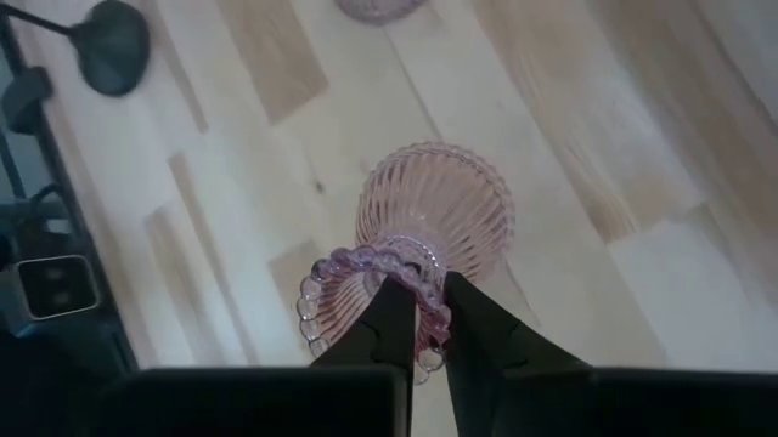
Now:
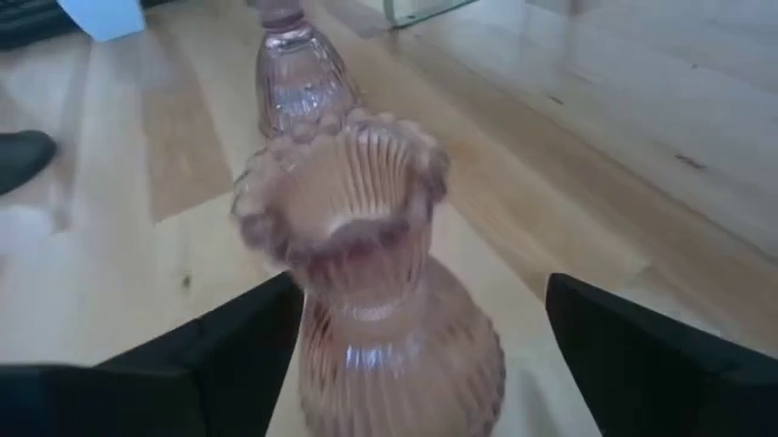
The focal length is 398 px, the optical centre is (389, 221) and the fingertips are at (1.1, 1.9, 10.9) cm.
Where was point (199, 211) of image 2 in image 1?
[307, 114]
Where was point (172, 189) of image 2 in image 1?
[273, 81]
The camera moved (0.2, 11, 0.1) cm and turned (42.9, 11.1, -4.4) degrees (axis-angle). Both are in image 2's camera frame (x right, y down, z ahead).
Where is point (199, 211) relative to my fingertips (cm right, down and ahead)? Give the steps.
In image 1: (307, 114)
Lens distortion: small
Corrected for the turn = (307, 114) rotated by (-42.9, -11.1, 4.4) degrees = (204, 424)
Disparity in y = 424 - 211 = 213 px
Pixels from centre = 424 - 221 = 203 px
Depth = (focal length * move down - pixels from centre * move ahead) / disparity = (398 * 11 - 203 * 0.1) / 213 = (4378 - 20.3) / 213 = 4357.7 / 213 = 20.5 cm
Right of the camera = (x - centre x) * depth / focal length = (199 - 389) * 20.5 / 398 = -9.8 cm
Down from the camera = (y - centre y) * depth / focal length = (211 - 221) * 20.5 / 398 = -0.5 cm
From the fingertips = (right, down, depth) - fingertips = (-9.8, -0.5, 20.5) - (1.1, 1.9, 10.9) = (-10.9, -2.4, 9.6) cm
Would closing now pinch that exact spot? no
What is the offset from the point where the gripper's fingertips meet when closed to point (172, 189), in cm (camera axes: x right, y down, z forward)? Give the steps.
In image 1: (273, 81)
Lens distortion: small
Corrected for the turn = (273, 81) rotated by (-42.9, -11.1, 4.4) degrees = (176, 383)
Disparity in y = 383 - 189 = 194 px
Pixels from centre = 383 - 221 = 162 px
Depth = (focal length * move down - pixels from centre * move ahead) / disparity = (398 * 11 - 162 * 0.1) / 194 = (4378 - 16.2) / 194 = 4361.8 / 194 = 22.5 cm
Right of the camera = (x - centre x) * depth / focal length = (172 - 389) * 22.5 / 398 = -12.3 cm
Down from the camera = (y - centre y) * depth / focal length = (189 - 221) * 22.5 / 398 = -1.8 cm
From the fingertips = (right, down, depth) - fingertips = (-12.3, -1.8, 22.5) - (1.1, 1.9, 10.9) = (-13.4, -3.7, 11.6) cm
Would closing now pinch that exact spot? no
